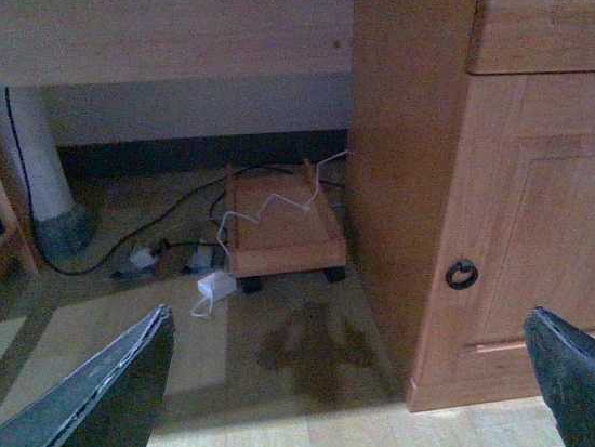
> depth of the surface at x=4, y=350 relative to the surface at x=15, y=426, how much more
About 763 mm further away.
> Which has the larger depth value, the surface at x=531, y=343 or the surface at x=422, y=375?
The more distant is the surface at x=422, y=375.
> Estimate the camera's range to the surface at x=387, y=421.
I'd say 669 mm.
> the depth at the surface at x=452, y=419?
About 665 mm from the camera.
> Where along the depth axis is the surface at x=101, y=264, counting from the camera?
Its depth is about 1038 mm.
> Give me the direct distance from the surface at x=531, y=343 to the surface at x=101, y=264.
It's about 1078 mm.
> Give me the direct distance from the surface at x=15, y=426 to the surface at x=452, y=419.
~720 mm
